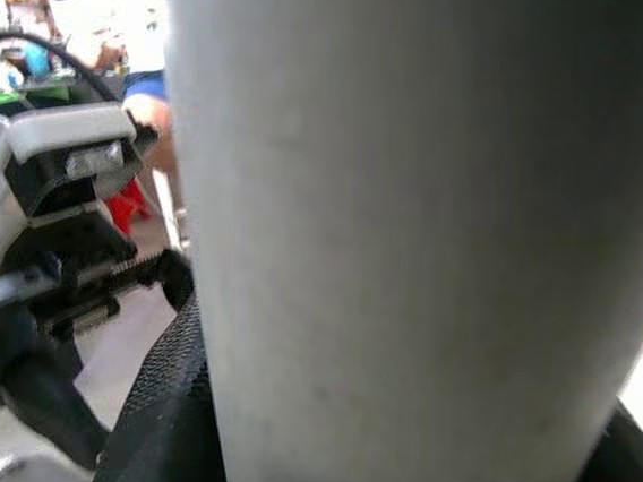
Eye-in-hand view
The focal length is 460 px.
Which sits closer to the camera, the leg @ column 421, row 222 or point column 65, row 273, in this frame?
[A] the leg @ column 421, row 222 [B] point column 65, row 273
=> [A] the leg @ column 421, row 222
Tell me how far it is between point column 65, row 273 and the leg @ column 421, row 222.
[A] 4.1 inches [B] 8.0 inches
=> [B] 8.0 inches
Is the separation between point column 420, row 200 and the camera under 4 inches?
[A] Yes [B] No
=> [A] Yes
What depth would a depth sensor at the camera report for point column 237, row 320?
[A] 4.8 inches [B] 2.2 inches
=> [B] 2.2 inches
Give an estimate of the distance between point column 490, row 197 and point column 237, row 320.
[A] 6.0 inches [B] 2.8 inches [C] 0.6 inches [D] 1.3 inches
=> [D] 1.3 inches
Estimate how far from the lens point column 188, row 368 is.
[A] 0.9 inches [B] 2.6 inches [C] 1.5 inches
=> [B] 2.6 inches
